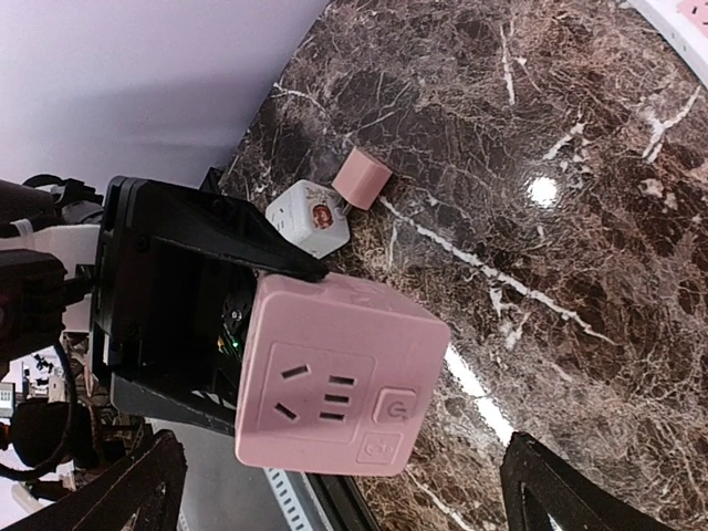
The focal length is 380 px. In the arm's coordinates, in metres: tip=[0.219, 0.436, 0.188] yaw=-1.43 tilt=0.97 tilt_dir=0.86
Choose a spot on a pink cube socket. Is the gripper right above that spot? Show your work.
Pink cube socket: at (343, 356)
Where the gripper would land: (405, 440)
Offset right in the picture ≈ -0.005 m
Offset up in the picture ≈ 0.029 m
Picture right, in the arm's axes = (cos(yaw), sin(yaw)) = (cos(-1.43), sin(-1.43)) = (0.140, -0.990)
Picture up, in the arm's axes = (-sin(yaw), cos(yaw)) = (0.990, 0.140)
Move = offset right × picture right + offset up × picture up = -0.005 × (0.140, -0.990) + 0.029 × (0.990, 0.140) = (0.028, 0.009) m
Target = tip + move = (0.219, 0.436) + (0.028, 0.009) = (0.247, 0.445) m
Length of the move = √(0.028² + 0.009²) = 0.029 m
Lined up (within 0.02 m)? 0.029 ≥ 0.02, so no
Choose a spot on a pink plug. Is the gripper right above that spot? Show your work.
Pink plug: at (362, 177)
Where the gripper would land: (405, 440)
Offset right in the picture ≈ -0.123 m
Offset up in the picture ≈ 0.177 m
Picture right, in the arm's axes = (cos(yaw), sin(yaw)) = (cos(-1.43), sin(-1.43)) = (0.140, -0.990)
Picture up, in the arm's axes = (-sin(yaw), cos(yaw)) = (0.990, 0.140)
Move = offset right × picture right + offset up × picture up = -0.123 × (0.140, -0.990) + 0.177 × (0.990, 0.140) = (0.158, 0.147) m
Target = tip + move = (0.219, 0.436) + (0.158, 0.147) = (0.377, 0.583) m
Length of the move = √(0.158² + 0.147²) = 0.216 m
Lined up (within 0.02 m)? 0.216 ≥ 0.02, so no
